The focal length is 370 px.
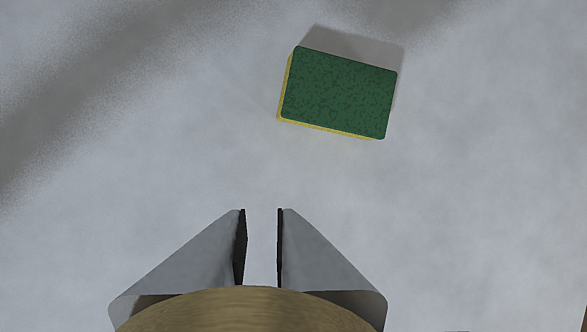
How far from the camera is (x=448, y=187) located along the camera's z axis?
1.148ft

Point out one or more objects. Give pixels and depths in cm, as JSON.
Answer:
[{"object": "sponge", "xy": [336, 95], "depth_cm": 29.0}]

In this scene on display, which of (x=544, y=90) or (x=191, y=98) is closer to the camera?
(x=191, y=98)

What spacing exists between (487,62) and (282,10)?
0.201 m

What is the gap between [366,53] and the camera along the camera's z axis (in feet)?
1.081

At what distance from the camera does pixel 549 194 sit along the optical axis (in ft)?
1.216

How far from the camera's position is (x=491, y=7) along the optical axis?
350 mm

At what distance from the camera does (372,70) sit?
29.5 cm

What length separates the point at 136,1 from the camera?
11.54 inches

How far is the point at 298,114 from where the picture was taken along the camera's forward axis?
0.285 m

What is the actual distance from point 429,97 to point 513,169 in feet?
0.377

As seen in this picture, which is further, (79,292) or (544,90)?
(544,90)

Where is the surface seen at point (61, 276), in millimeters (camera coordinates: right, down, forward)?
(-184, 88, 292)

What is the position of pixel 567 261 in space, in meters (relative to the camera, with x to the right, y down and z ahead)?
(0.282, 0.098, 0.378)

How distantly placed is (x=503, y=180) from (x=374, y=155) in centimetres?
13.7

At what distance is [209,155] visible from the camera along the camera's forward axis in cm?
30.8

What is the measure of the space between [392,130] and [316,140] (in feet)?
0.238
